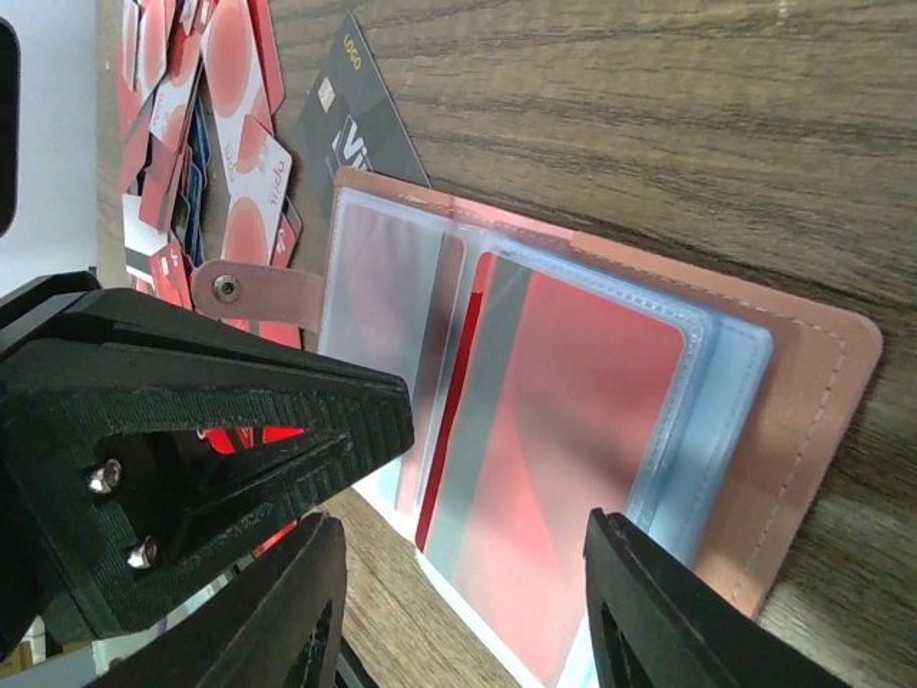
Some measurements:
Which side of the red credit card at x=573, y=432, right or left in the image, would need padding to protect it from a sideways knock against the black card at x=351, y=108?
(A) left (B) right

(A)

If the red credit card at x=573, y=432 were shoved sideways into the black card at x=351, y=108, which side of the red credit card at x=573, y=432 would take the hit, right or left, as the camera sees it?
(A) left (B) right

(A)

